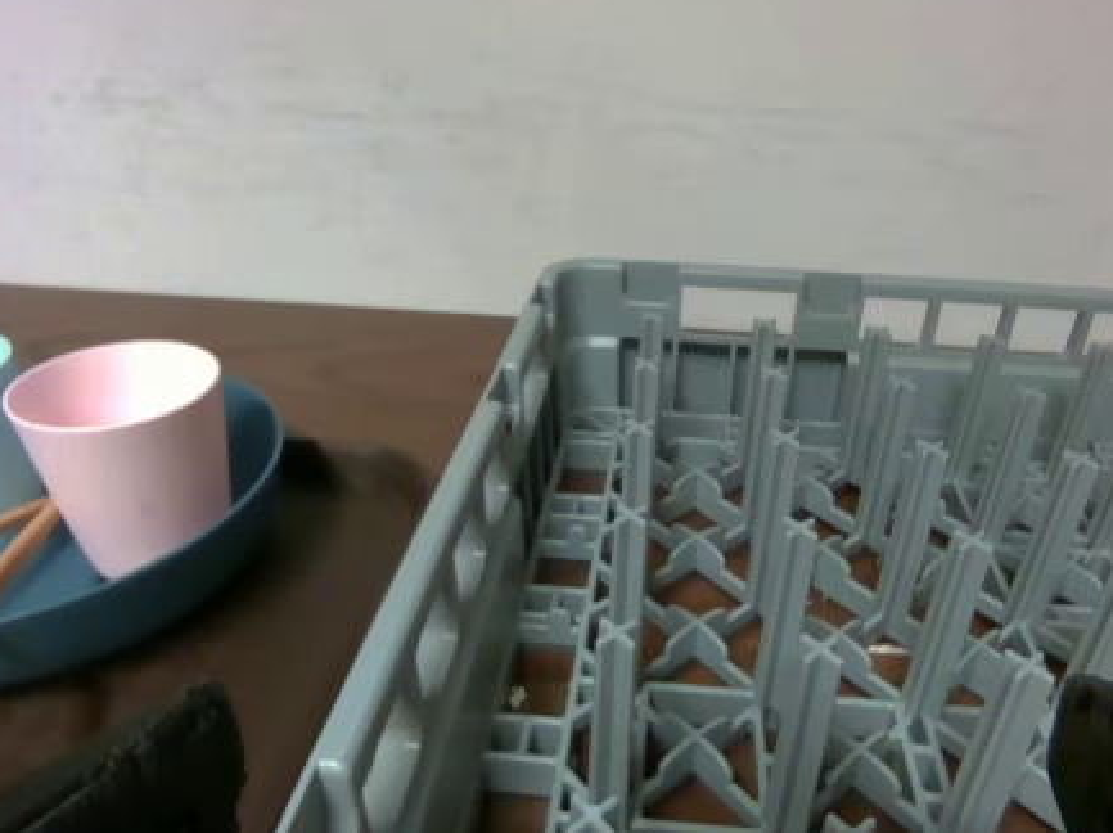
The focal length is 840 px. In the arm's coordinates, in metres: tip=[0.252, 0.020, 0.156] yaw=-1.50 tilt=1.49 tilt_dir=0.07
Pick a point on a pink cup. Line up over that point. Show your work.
Pink cup: pixel (116, 448)
Going straight down, the gripper lands: below the picture
Gap right in the picture ≈ -0.181 m
Gap up in the picture ≈ 0.189 m
Picture right, in the arm's axes = (cos(yaw), sin(yaw)) = (cos(-1.50), sin(-1.50)) = (0.071, -0.997)
Picture up, in the arm's axes = (-sin(yaw), cos(yaw)) = (0.997, 0.071)
Move = gap right * picture right + gap up * picture up = -0.181 * (0.071, -0.997) + 0.189 * (0.997, 0.071) = (0.176, 0.194) m
Target = tip + move = (0.252, 0.020) + (0.176, 0.194) = (0.428, 0.214) m
Length of the move = sqrt(0.176^2 + 0.194^2) = 0.262 m
Lined up already (within 0.02 m)? 0.262 >= 0.02, so no
